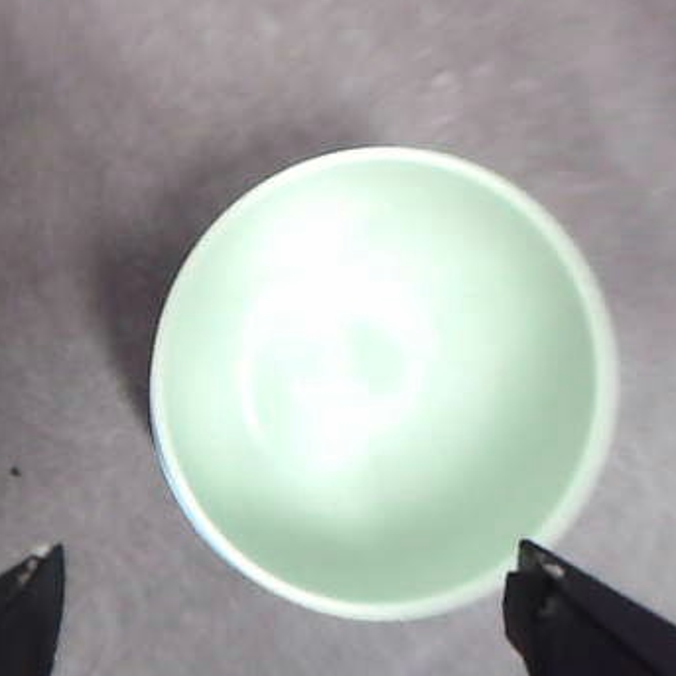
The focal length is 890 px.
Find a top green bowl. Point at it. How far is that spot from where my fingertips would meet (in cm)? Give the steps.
Where the fingertips would meet: pixel (287, 574), depth ≈ 13.3 cm
Top green bowl: pixel (383, 383), depth ≈ 34.6 cm
Ahead = object depth - fingertip depth = 34.6 - 13.3 = 21.3 cm
Right of the fingertips ≈ 3.7 cm
Down from the fingertips ≈ -3.1 cm
Total distance = √(ahead² + right² + down²) = √(21.3² + 3.7² + (-3.1)²) = 21.8 cm
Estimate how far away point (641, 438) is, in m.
0.379
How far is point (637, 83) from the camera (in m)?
0.401
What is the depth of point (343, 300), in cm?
34.3
